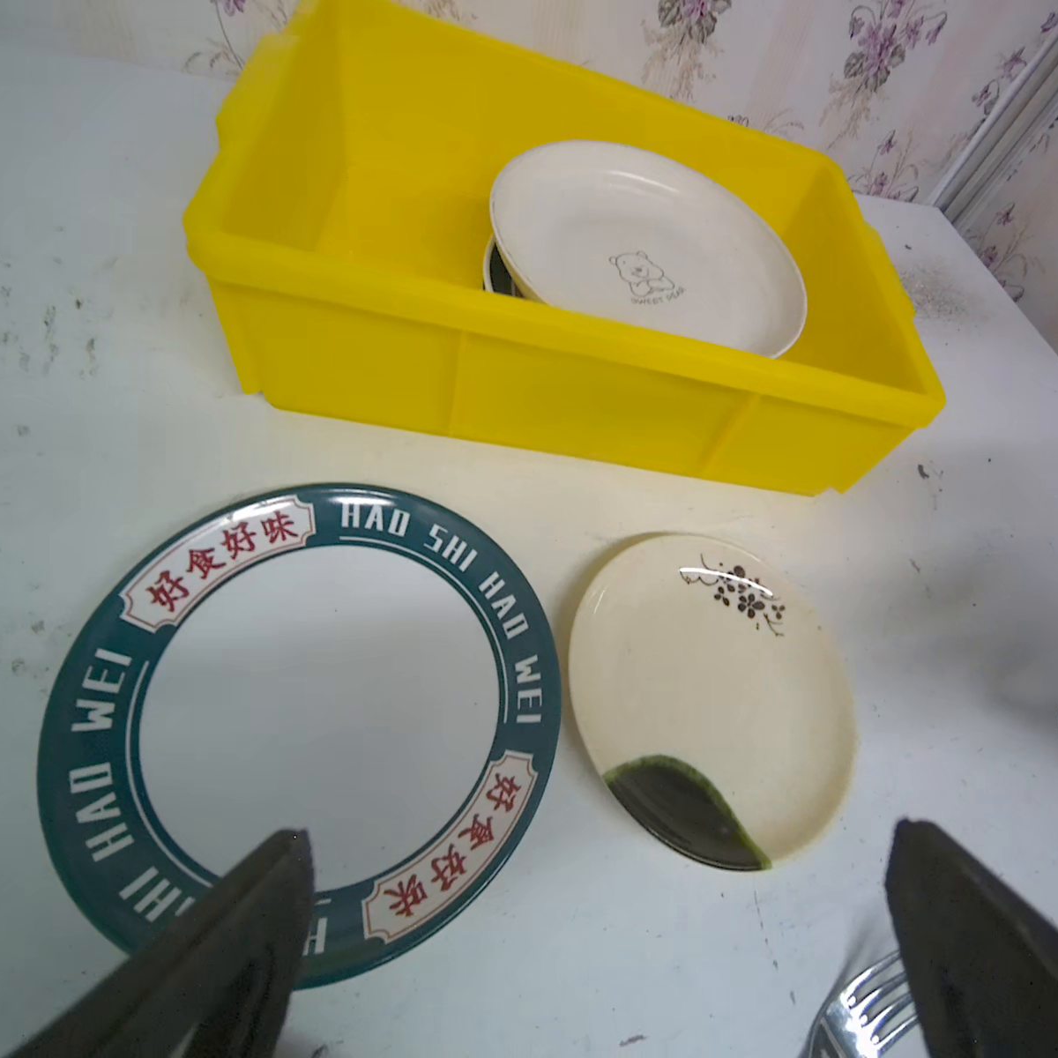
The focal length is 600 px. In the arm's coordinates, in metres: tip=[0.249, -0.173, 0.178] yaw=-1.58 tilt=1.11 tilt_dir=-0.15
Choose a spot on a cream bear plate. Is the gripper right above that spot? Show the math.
Cream bear plate: at (642, 239)
Spot straight below the gripper: (476, 932)
Offset right in the picture ≈ 0.059 m
Offset up in the picture ≈ 0.362 m
Picture right, in the arm's axes = (cos(yaw), sin(yaw)) = (cos(-1.58), sin(-1.58)) = (-0.009, -1.000)
Picture up, in the arm's axes = (-sin(yaw), cos(yaw)) = (1.000, -0.009)
Move = offset right · picture right + offset up · picture up = 0.059 · (-0.009, -1.000) + 0.362 · (1.000, -0.009) = (0.361, -0.062) m
Target = tip + move = (0.249, -0.173) + (0.361, -0.062) = (0.610, -0.235) m
Distance to move = √(0.361² + (-0.062)²) = 0.366 m
Lined up (within 0.02 m)? 0.366 ≥ 0.02, so no
